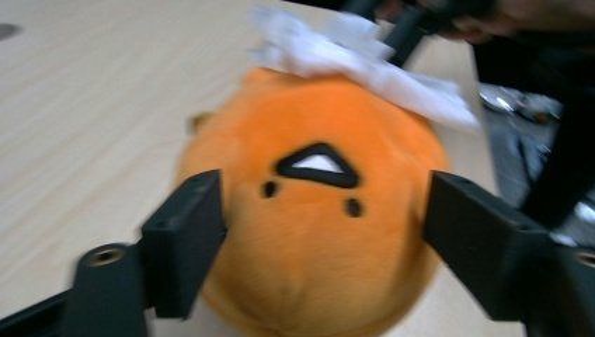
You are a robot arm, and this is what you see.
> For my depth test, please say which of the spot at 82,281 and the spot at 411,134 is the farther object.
spot at 411,134
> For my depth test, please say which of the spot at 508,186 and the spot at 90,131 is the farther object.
spot at 508,186
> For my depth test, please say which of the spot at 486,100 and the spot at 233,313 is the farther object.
spot at 486,100
